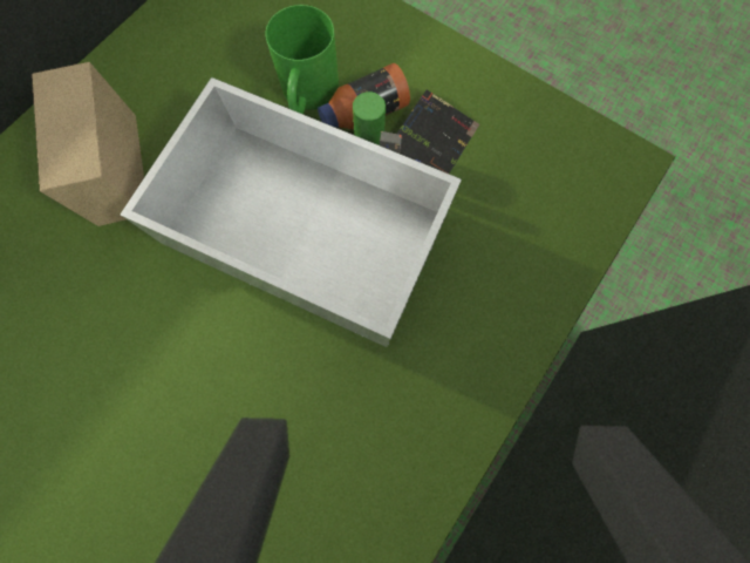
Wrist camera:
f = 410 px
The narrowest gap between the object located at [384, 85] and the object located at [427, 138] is 0.3 inches.
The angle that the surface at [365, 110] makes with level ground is 1 degree.
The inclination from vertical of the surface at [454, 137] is 80 degrees.
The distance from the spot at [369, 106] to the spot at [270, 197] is 6.2 inches.
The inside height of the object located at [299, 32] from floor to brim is 3.2 inches.
